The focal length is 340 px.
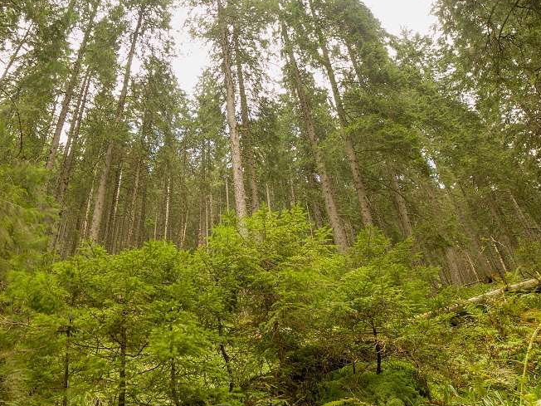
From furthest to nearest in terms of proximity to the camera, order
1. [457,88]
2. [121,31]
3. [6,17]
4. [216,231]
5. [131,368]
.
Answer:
1. [121,31]
2. [457,88]
3. [6,17]
4. [216,231]
5. [131,368]

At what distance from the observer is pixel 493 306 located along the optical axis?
7.01 meters

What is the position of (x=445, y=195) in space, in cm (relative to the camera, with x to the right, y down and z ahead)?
(1049, -38, 2540)

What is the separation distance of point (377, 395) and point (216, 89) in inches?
581

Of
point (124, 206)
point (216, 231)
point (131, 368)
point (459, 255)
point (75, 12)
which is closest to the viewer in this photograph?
point (131, 368)

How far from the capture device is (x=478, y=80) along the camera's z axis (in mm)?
12348

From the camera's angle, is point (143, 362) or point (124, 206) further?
point (124, 206)

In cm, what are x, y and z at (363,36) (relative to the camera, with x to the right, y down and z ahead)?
(461, -940, 2155)

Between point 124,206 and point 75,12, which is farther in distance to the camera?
point 124,206

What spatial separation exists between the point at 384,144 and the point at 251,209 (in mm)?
6648

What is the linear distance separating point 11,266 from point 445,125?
2514 cm

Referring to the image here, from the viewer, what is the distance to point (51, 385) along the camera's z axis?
10.9 ft

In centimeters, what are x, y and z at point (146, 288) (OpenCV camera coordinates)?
(-154, 103, 378)

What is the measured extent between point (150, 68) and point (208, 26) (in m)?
4.14

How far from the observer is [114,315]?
354 centimetres

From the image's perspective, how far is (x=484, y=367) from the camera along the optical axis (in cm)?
464

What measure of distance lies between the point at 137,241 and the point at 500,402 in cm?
2221

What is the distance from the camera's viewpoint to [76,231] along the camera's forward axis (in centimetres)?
1894

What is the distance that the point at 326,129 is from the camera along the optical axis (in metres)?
25.6

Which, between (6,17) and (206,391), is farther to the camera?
(6,17)

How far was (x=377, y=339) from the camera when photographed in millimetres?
4993

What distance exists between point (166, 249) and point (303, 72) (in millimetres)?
17876

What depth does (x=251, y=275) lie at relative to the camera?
5.03m
